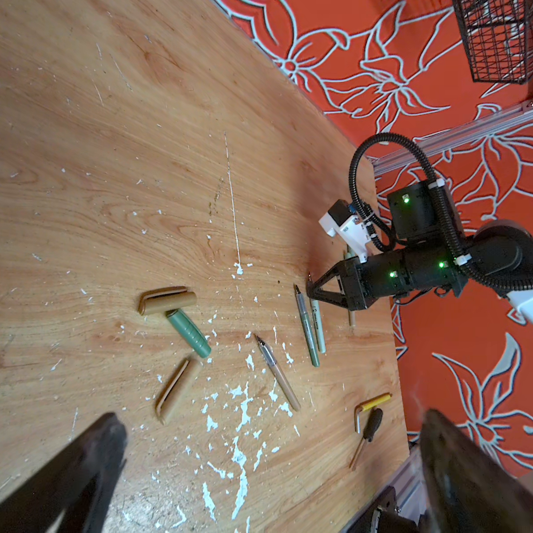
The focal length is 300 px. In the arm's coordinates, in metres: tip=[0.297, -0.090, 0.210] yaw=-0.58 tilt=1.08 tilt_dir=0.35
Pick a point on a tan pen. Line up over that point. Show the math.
Tan pen: pixel (264, 347)
Where the gripper would land: (59, 393)
Error right in the picture ≈ 0.219 m
Error up in the picture ≈ 0.038 m
Picture right, in the arm's axes = (cos(yaw), sin(yaw)) = (cos(-0.58), sin(-0.58)) = (0.836, -0.548)
Picture up, in the arm's axes = (-sin(yaw), cos(yaw)) = (0.548, 0.836)
Move = error right × picture right + error up × picture up = 0.219 × (0.836, -0.548) + 0.038 × (0.548, 0.836) = (0.204, -0.088) m
Target = tip + move = (0.297, -0.090) + (0.204, -0.088) = (0.501, -0.178) m
Distance to move = √(0.204² + (-0.088)²) = 0.222 m
Lined up to begin with (within 0.02 m)? 0.222 ≥ 0.02, so no
